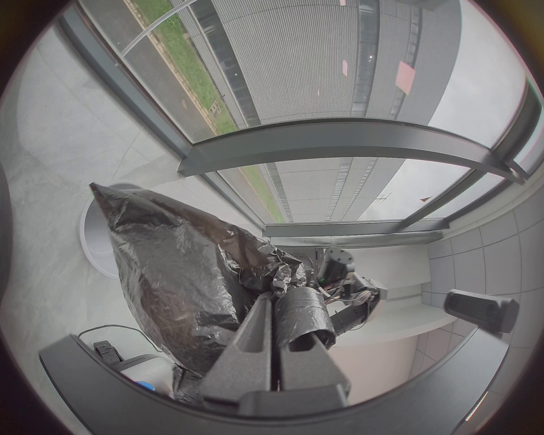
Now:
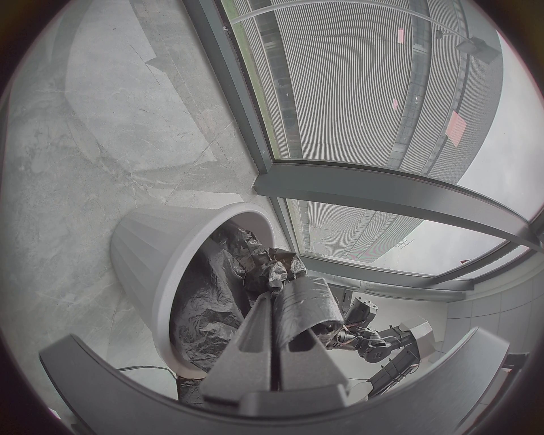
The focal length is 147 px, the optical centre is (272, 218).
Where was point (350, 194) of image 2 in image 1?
[247, 153]
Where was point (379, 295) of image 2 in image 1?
[352, 247]
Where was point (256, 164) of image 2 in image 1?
[176, 152]
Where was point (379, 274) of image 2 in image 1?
[345, 227]
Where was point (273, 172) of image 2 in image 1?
[194, 154]
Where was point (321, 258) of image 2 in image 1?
[291, 224]
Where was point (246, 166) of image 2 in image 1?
[165, 157]
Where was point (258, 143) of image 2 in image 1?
[168, 136]
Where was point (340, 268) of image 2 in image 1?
[307, 229]
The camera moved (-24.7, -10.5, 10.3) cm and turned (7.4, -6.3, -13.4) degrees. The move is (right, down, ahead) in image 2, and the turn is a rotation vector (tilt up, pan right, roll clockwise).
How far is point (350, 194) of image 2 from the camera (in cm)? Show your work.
Match in image 1: (247, 153)
Lens distortion: too large to triangulate
Estimated depth ≈ 46.2 cm
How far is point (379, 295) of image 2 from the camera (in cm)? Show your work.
Match in image 1: (352, 247)
Lens distortion: too large to triangulate
Estimated depth ≈ 141.5 cm
